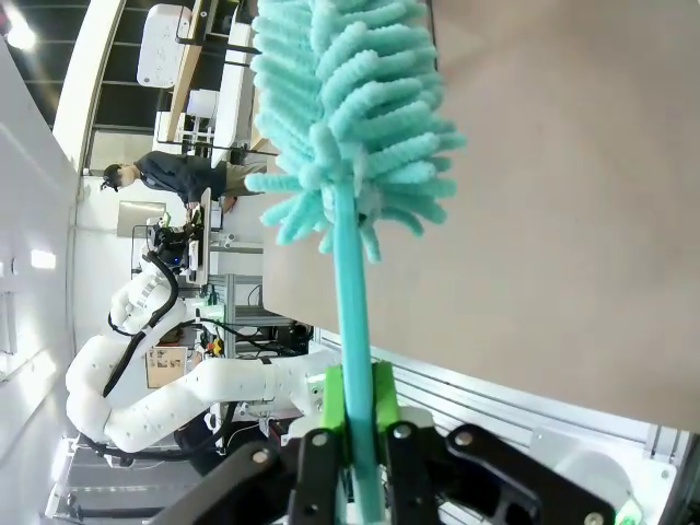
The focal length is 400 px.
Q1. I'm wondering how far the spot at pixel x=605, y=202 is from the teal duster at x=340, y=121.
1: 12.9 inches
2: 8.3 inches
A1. 1: 12.9 inches

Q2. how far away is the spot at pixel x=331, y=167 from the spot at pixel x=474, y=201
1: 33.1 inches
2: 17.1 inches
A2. 2: 17.1 inches

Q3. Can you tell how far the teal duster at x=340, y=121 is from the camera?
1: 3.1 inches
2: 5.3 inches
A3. 2: 5.3 inches

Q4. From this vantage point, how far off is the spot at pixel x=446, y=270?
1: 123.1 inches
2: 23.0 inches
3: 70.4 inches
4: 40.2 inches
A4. 2: 23.0 inches

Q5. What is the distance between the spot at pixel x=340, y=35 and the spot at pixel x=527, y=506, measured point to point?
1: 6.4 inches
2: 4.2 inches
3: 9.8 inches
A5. 1: 6.4 inches

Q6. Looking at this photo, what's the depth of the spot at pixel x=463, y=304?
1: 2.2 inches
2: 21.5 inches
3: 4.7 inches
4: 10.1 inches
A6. 2: 21.5 inches

